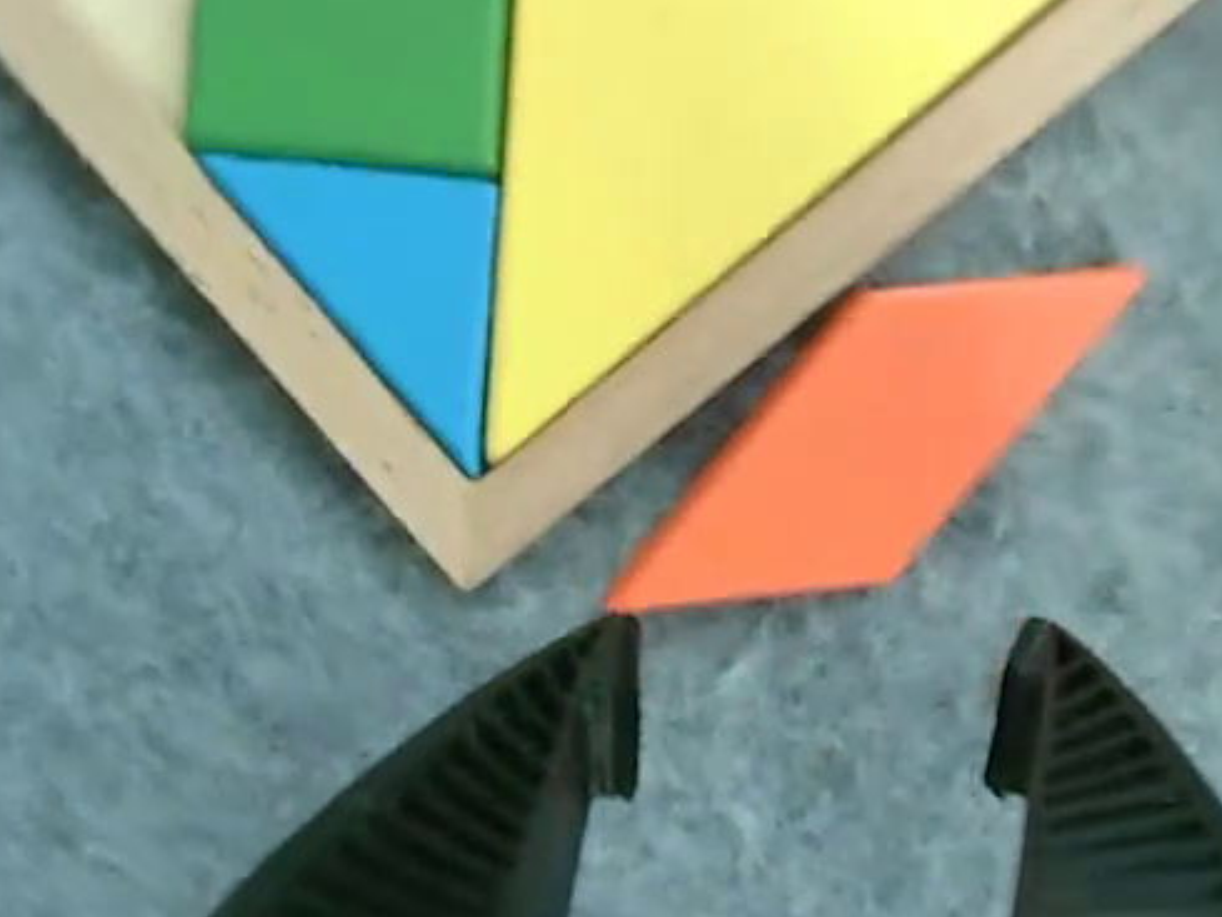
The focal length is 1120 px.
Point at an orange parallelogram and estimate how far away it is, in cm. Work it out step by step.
Position in the image: (880, 441)
Endpoints: (791, 368), (956, 509)
Size in the image = √((956 - 791)² + (509 - 368)²) = 217 px
True size ≈ 2.6 cm
Depth = focal length × true size / size in the image = 1120 × 2.6 / 217 = 13.4 cm
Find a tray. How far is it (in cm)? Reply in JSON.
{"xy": [888, 211], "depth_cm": 13.0}
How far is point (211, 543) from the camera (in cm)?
13.7
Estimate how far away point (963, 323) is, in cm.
12.9
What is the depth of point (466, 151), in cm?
12.5
